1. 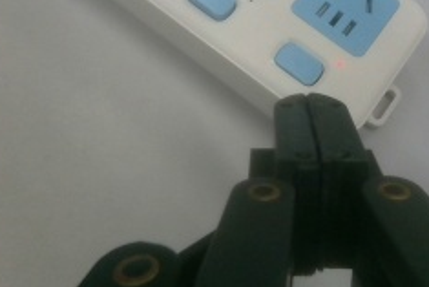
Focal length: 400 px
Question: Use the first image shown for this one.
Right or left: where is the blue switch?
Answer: right

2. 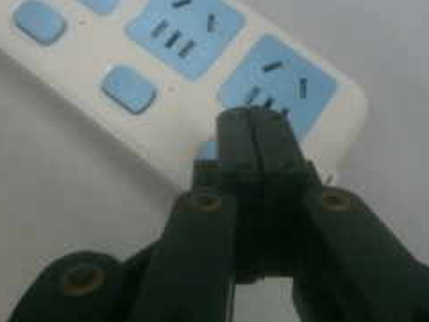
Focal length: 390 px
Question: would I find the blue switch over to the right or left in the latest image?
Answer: left

